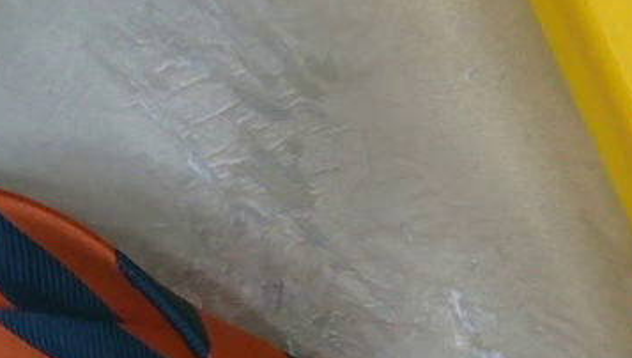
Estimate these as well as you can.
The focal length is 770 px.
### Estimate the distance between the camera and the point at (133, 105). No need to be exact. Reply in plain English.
From where the picture was taken, the point at (133, 105) is about 18 cm away.

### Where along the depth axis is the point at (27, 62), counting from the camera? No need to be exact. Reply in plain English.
The distance from the camera to the point at (27, 62) is 18 cm.

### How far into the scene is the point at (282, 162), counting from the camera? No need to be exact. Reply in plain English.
Measured from the camera, the point at (282, 162) is 19 cm away.

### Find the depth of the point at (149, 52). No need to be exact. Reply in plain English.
From where the picture was taken, the point at (149, 52) is about 18 cm away.

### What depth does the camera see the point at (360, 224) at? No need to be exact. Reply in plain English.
The camera sees the point at (360, 224) at a depth of 19 cm.

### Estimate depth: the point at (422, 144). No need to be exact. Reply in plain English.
The distance between the lens and the point at (422, 144) is 19 cm.

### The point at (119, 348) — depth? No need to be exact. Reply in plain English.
The distance between the lens and the point at (119, 348) is 18 cm.

